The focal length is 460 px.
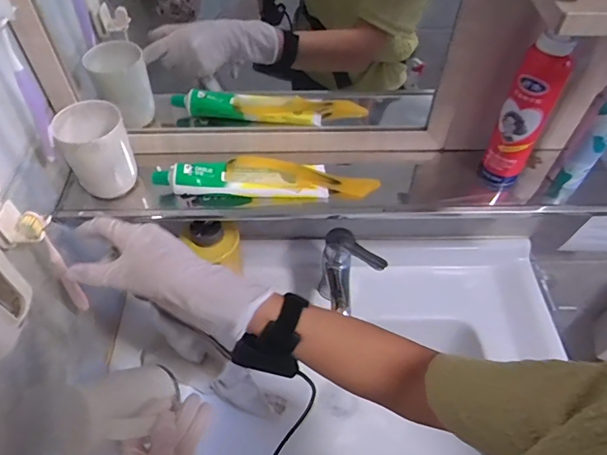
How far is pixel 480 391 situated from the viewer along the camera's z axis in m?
0.37

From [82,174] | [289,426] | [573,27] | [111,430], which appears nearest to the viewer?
[573,27]

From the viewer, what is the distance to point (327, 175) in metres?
0.57

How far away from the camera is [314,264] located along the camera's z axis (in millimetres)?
817

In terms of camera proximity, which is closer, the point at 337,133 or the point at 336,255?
the point at 337,133

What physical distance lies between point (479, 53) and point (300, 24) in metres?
0.64

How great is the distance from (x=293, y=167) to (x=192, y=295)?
215mm

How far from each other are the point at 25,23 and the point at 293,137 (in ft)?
1.02

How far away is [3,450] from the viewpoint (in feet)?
1.49

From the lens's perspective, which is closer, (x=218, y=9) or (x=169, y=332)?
(x=169, y=332)

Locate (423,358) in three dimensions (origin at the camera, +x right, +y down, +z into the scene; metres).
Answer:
(0.116, 0.128, 0.448)

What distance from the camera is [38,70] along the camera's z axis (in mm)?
509

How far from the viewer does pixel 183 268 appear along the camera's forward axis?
0.44 metres

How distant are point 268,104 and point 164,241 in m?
0.28

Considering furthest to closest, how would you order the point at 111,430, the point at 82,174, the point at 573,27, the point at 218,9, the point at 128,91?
the point at 218,9
the point at 128,91
the point at 82,174
the point at 111,430
the point at 573,27

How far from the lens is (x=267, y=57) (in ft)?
2.45

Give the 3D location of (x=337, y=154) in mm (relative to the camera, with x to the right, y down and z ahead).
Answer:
(46, -99, 624)

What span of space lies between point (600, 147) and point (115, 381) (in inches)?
23.91

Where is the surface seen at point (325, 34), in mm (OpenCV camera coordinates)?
(36, -323, 772)

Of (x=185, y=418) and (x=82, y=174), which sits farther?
(x=82, y=174)

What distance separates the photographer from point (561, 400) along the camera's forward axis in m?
0.31

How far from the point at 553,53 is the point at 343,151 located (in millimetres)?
262

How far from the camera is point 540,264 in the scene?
911mm
